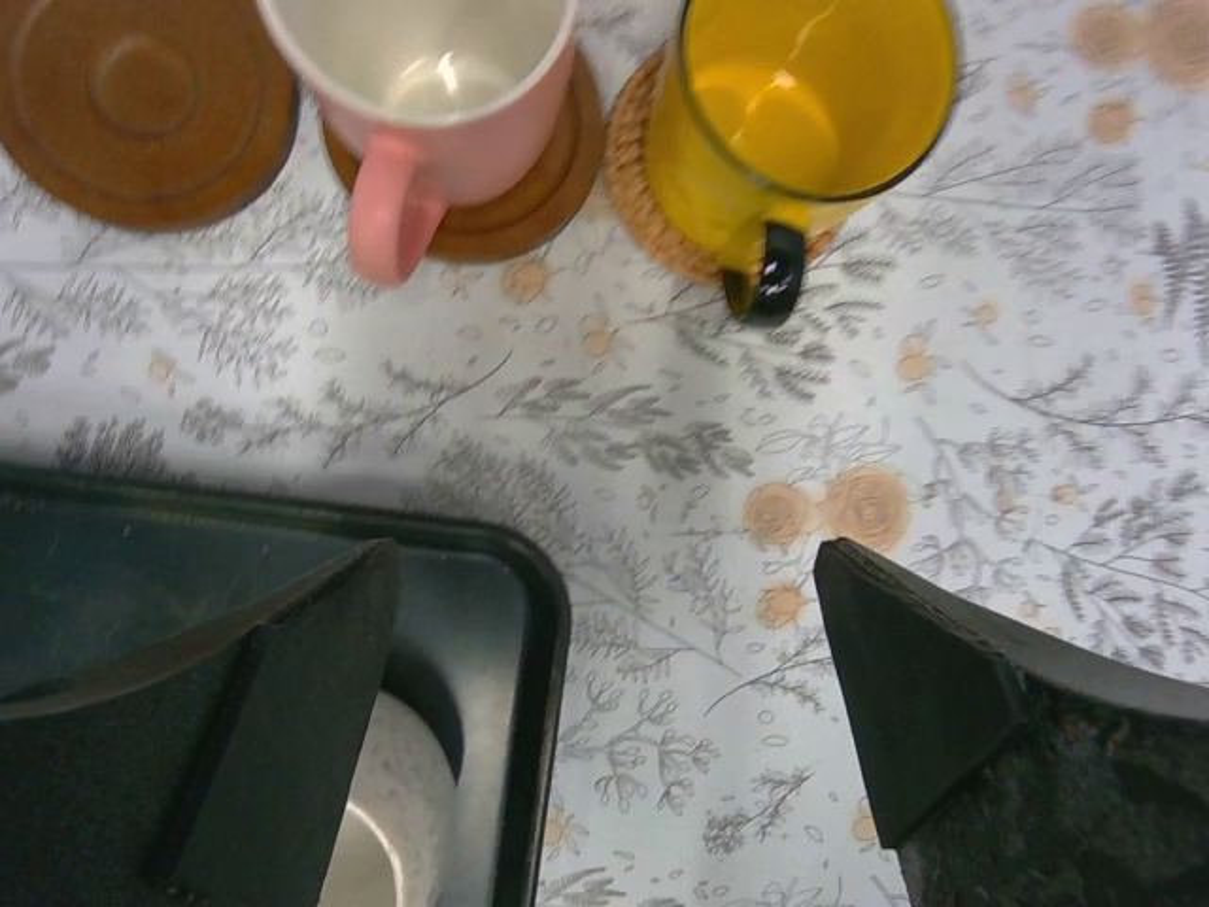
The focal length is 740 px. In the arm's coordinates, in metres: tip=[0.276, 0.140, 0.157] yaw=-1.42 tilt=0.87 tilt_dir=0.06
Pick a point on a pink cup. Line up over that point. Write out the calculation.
Pink cup: pixel (427, 76)
Going straight down, the gripper lands at: (572, 503)
Offset right in the picture ≈ -0.056 m
Offset up in the picture ≈ 0.164 m
Picture right, in the arm's axes = (cos(yaw), sin(yaw)) = (cos(-1.42), sin(-1.42)) = (0.150, -0.989)
Picture up, in the arm's axes = (-sin(yaw), cos(yaw)) = (0.989, 0.150)
Move = offset right · picture right + offset up · picture up = -0.056 · (0.150, -0.989) + 0.164 · (0.989, 0.150) = (0.154, 0.080) m
Goal = tip + move = (0.276, 0.140) + (0.154, 0.080) = (0.430, 0.220) m
Distance to move = √(0.154² + 0.080²) = 0.174 m
Lined up before moving (within 0.02 m)? 0.174 ≥ 0.02, so no
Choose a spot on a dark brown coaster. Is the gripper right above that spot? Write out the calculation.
Dark brown coaster: pixel (554, 167)
Going straight down, the gripper lands at: (572, 503)
Offset right in the picture ≈ -0.007 m
Offset up in the picture ≈ 0.133 m
Picture right, in the arm's axes = (cos(yaw), sin(yaw)) = (cos(-1.42), sin(-1.42)) = (0.150, -0.989)
Picture up, in the arm's axes = (-sin(yaw), cos(yaw)) = (0.989, 0.150)
Move = offset right · picture right + offset up · picture up = -0.007 · (0.150, -0.989) + 0.133 · (0.989, 0.150) = (0.130, 0.027) m
Goal = tip + move = (0.276, 0.140) + (0.130, 0.027) = (0.406, 0.167) m
Distance to move = √(0.130² + 0.027²) = 0.133 m
Lined up (within 0.02 m)? 0.133 ≥ 0.02, so no
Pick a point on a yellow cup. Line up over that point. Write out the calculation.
Yellow cup: pixel (813, 93)
Going straight down, the gripper lands at: (572, 503)
Offset right in the picture ≈ 0.095 m
Offset up in the picture ≈ 0.164 m
Picture right, in the arm's axes = (cos(yaw), sin(yaw)) = (cos(-1.42), sin(-1.42)) = (0.150, -0.989)
Picture up, in the arm's axes = (-sin(yaw), cos(yaw)) = (0.989, 0.150)
Move = offset right · picture right + offset up · picture up = 0.095 · (0.150, -0.989) + 0.164 · (0.989, 0.150) = (0.176, -0.069) m
Goal = tip + move = (0.276, 0.140) + (0.176, -0.069) = (0.452, 0.071) m
Distance to move = √(0.176² + (-0.069)²) = 0.189 m
Lined up before moving (within 0.02 m)? 0.189 ≥ 0.02, so no
